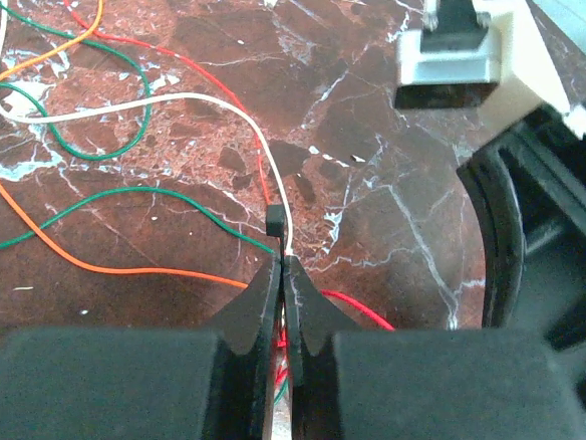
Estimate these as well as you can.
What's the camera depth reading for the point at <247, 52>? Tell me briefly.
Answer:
Around 24.1 cm.
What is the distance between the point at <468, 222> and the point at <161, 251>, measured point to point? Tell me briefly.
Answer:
~20.1 cm
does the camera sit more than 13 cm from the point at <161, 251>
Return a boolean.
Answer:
True
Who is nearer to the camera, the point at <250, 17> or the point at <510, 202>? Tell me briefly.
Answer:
The point at <510, 202>, I think.
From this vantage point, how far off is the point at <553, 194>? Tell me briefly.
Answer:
About 13.6 cm.
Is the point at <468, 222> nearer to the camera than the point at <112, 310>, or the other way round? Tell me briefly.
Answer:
The point at <112, 310>.
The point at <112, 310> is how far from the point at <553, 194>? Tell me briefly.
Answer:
approx 17.0 cm
